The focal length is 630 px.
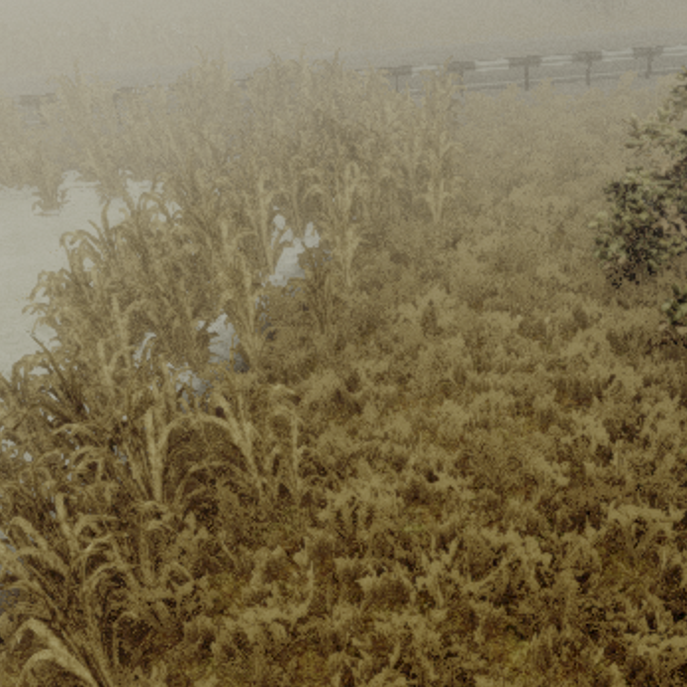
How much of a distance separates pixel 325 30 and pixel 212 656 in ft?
93.7

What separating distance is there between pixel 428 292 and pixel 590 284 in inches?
95.4

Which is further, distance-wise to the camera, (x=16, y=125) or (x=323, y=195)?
(x=16, y=125)

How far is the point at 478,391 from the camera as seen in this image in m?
7.63

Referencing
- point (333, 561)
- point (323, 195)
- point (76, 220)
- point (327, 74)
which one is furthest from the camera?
point (327, 74)

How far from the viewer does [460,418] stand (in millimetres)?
6799

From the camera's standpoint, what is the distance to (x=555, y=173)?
1282 centimetres

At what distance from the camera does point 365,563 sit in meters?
5.60

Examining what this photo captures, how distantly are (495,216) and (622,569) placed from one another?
734 centimetres

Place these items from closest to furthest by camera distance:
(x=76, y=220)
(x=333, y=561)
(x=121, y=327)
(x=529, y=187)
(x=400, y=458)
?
(x=333, y=561)
(x=400, y=458)
(x=121, y=327)
(x=529, y=187)
(x=76, y=220)

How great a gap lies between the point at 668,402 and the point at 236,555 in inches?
182

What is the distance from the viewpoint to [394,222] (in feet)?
36.9

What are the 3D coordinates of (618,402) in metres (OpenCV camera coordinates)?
(3.18, 0.67, 7.02)

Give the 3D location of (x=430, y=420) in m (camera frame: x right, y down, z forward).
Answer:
(1.01, 0.86, 7.10)

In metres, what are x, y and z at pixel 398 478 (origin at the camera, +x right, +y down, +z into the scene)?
(0.58, 1.33, 6.31)

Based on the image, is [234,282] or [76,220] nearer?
[234,282]

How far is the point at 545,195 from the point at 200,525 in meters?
8.70

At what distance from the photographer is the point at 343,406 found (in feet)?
25.2

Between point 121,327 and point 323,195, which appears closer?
point 121,327

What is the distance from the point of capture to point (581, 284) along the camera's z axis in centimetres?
903

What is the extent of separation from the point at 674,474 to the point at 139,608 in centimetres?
474

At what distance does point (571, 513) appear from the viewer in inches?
229

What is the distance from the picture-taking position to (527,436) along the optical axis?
672 cm
